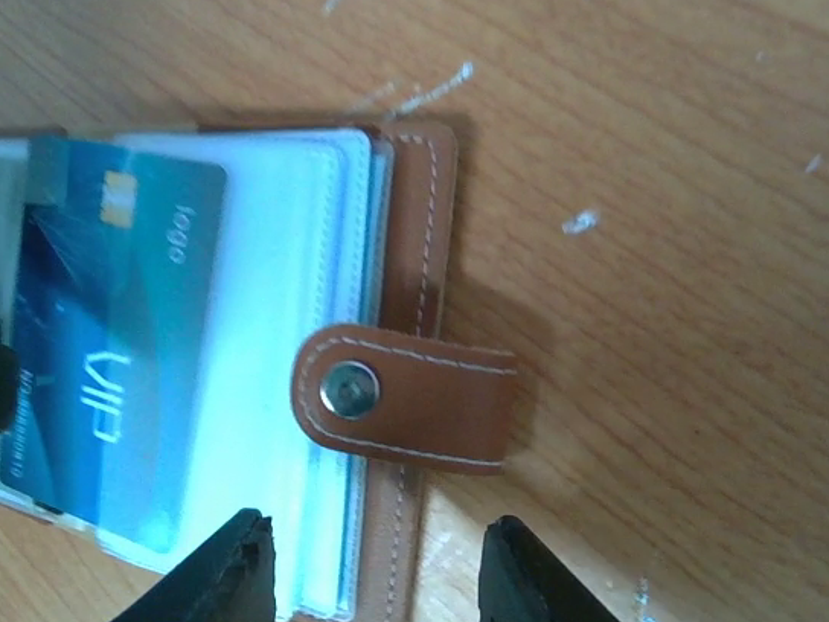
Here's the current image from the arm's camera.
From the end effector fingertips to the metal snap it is 0.025m.
